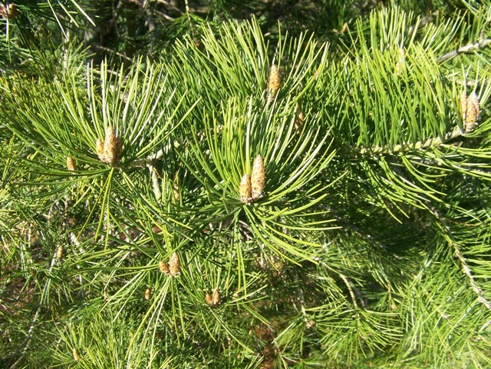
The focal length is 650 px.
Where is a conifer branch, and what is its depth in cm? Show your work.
Position in the image: (413, 145)
Opposite edges: (360, 153), (463, 134)
Size in pixels = sqrt((463 - 360)**2 + (153 - 134)**2) = 105 px
Physical size ~ 10.2 cm
Distance = focal length * physical size / size in pixels = 650 * 10.2 / 105 = 63.1 cm
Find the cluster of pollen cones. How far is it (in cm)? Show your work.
Position in the image: (253, 182)
Opposite edges: (245, 203), (261, 157)
Size in pixels = sqrt((261 - 245)**2 + (203 - 157)**2) = 49 px
Physical size ~ 4.0 cm
Distance = focal length * physical size / size in pixels = 650 * 4.0 / 49 = 53.1 cm
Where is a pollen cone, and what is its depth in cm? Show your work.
Position in the image: (258, 177)
Opposite edges: (256, 199), (259, 155)
Size in pixels = sqrt((259 - 256)**2 + (199 - 155)**2) = 44 px
Physical size ~ 3.6 cm
Distance = focal length * physical size / size in pixels = 650 * 3.6 / 44 = 53.2 cm
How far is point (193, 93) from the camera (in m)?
0.650
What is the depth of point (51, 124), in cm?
54.0
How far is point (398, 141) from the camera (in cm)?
64.2
